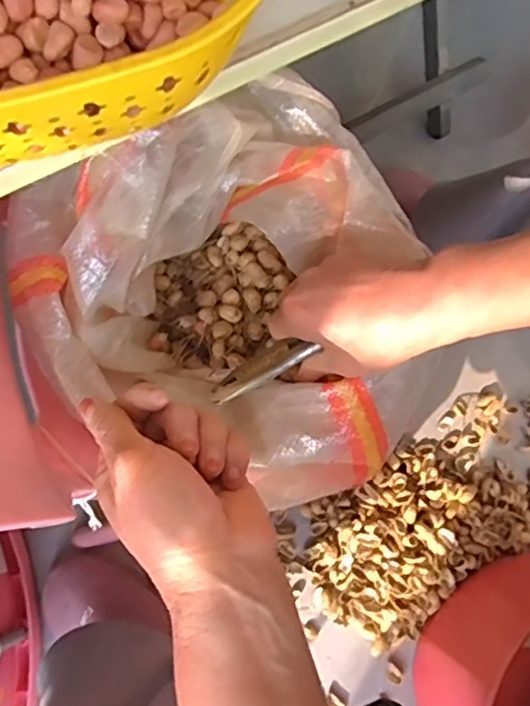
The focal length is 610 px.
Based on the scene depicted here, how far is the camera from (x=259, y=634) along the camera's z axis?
0.260 m

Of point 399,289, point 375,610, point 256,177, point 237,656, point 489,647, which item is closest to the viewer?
point 237,656

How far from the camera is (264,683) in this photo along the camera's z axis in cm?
25.4

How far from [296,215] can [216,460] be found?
0.620 ft

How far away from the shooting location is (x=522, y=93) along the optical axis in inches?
43.92

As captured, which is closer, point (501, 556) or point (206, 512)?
point (206, 512)

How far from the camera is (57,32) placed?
22.0 centimetres

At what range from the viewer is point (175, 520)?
0.268 metres

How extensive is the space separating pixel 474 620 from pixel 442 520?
111 mm

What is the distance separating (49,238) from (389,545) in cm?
51.8

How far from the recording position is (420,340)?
34.6 centimetres

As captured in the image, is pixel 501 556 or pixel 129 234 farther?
pixel 501 556

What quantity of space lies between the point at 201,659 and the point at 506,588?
0.496 meters

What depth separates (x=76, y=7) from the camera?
221 millimetres

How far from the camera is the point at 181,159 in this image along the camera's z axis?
1.258 ft

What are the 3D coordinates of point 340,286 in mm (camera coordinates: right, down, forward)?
(45, -39, 363)

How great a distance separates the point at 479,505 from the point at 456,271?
1.535 feet

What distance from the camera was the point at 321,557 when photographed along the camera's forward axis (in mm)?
711

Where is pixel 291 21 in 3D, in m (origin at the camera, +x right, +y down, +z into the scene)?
(0.012, -0.149, 0.271)

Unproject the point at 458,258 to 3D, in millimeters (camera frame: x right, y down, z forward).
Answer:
(106, -52, 338)

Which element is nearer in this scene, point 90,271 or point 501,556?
point 90,271

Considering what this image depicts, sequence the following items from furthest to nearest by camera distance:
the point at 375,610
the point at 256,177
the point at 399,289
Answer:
1. the point at 375,610
2. the point at 256,177
3. the point at 399,289

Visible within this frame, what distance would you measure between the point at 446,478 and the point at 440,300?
444 mm
